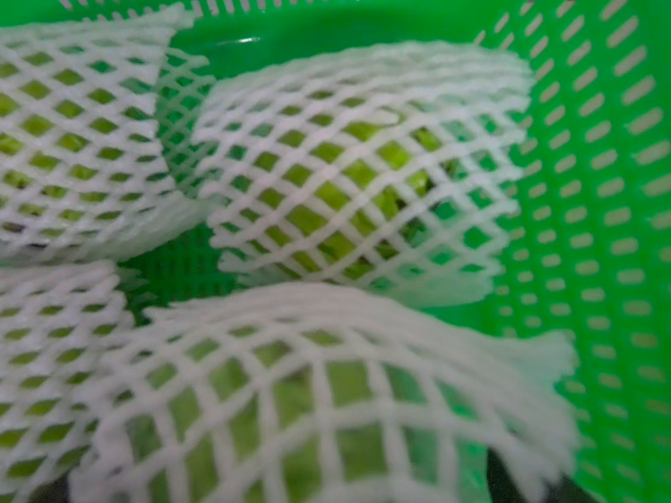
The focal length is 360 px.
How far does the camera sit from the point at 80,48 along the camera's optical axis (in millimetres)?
103

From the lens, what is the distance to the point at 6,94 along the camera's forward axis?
94mm

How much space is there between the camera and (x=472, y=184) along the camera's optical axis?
0.320ft

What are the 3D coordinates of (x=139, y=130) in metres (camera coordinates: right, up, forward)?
(-0.058, 0.034, 0.103)

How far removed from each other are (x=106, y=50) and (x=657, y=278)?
6.06 inches

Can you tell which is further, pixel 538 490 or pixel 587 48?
pixel 587 48

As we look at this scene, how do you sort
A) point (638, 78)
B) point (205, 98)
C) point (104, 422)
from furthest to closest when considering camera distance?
point (205, 98) > point (638, 78) > point (104, 422)

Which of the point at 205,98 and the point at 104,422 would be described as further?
the point at 205,98

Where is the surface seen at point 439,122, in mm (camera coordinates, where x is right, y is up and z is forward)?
(27, 32, 97)

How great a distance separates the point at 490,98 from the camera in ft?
0.334

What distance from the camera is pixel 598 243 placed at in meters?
0.100

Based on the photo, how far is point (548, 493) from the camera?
66mm

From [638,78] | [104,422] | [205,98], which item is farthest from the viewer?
[205,98]

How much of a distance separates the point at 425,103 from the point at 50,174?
0.348ft

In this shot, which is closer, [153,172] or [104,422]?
[104,422]

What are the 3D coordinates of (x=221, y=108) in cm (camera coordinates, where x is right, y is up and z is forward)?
(-3.5, 4.1, 10.7)

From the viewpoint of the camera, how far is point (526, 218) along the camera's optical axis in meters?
0.123

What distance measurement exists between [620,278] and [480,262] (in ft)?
0.104

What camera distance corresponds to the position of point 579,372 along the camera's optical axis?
0.356 ft

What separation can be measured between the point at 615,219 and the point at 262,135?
9.3cm

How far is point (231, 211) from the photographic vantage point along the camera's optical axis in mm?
102

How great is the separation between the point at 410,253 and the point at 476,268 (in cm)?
2.4

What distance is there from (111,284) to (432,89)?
0.338 feet
